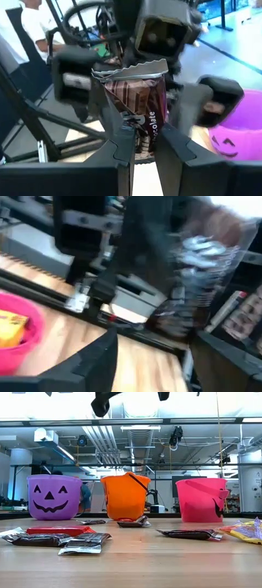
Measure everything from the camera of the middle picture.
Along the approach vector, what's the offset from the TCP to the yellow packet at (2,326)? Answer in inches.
9.3 inches ahead.
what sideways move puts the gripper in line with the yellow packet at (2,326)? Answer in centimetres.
Looks like 27.7 centimetres to the left.
